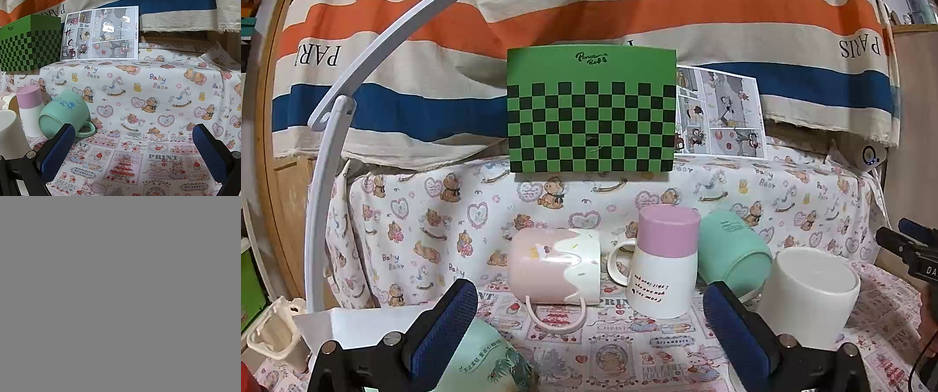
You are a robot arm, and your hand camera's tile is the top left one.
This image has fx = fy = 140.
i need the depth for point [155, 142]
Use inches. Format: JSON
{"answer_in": 11}
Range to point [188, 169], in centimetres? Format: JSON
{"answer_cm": 20}
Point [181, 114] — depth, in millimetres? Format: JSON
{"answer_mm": 275}
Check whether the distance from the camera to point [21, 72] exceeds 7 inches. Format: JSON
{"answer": true}
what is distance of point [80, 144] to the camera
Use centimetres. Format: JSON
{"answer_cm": 28}
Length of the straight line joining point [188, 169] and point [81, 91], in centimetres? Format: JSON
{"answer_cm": 26}
